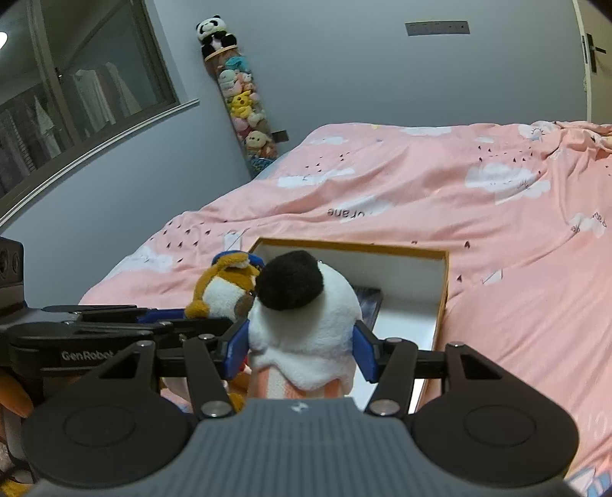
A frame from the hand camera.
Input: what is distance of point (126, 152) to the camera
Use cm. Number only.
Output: 129.0
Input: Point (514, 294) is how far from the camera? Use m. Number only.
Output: 0.295
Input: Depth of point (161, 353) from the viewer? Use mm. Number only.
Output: 87
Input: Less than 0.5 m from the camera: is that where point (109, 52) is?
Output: no
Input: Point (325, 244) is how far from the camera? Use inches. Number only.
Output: 16.1
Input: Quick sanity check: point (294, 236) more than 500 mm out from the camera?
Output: yes
